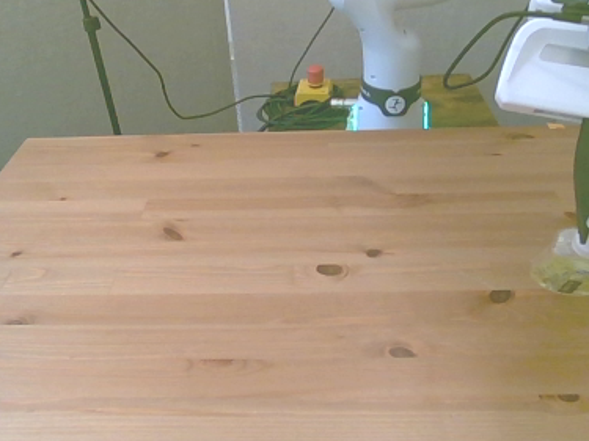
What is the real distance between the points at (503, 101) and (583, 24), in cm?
8.5
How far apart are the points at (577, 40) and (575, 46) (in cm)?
0.5
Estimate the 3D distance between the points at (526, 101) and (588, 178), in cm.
7.9
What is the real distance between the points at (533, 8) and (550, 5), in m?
0.02
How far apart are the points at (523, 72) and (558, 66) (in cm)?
2.7
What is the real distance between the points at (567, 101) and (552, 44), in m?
0.05
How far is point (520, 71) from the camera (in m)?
0.51
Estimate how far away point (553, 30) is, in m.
0.50
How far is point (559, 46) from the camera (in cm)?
50.6
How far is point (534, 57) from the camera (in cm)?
50.8
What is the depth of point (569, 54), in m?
0.50
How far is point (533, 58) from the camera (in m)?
0.51
